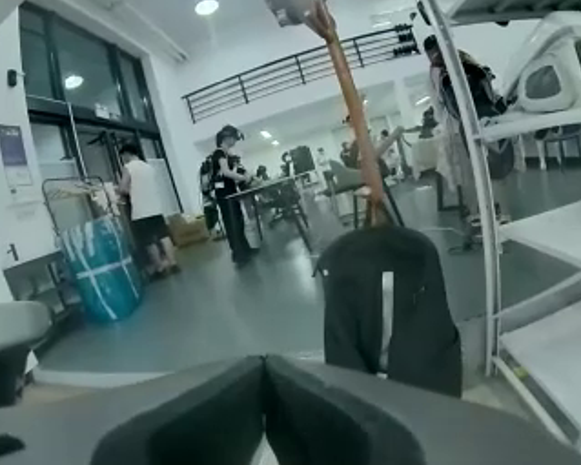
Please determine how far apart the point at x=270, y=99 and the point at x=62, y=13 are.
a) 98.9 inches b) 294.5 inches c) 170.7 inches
c

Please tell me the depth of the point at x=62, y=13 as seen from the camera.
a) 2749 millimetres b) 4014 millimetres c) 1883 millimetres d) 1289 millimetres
a

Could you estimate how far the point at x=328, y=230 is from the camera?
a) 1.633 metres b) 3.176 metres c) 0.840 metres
b

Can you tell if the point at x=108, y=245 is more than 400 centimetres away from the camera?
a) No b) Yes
a

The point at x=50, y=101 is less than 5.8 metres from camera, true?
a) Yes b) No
a

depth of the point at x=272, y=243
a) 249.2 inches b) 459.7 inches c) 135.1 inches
c

